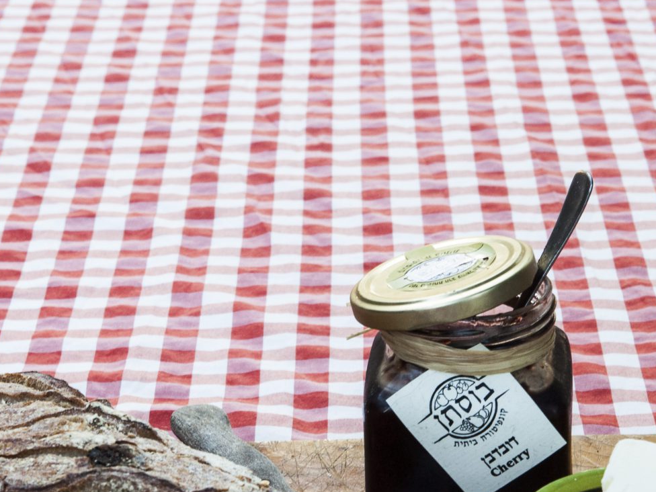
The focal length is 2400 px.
**Question:** Measure how far the glass jam jar @ (460,400) and the gold metal jar lid @ (443,281) are from each other.
**Answer:** ~5 centimetres

**Question:** how long the gold metal jar lid is?
**Answer:** ~7 centimetres

